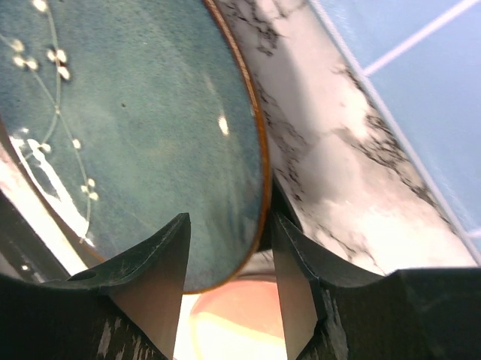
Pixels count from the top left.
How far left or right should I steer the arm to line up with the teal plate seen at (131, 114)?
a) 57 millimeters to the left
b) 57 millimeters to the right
a) 57 millimeters to the left
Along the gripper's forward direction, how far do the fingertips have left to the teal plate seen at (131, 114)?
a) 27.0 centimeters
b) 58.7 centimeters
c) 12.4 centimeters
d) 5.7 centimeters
d) 5.7 centimeters
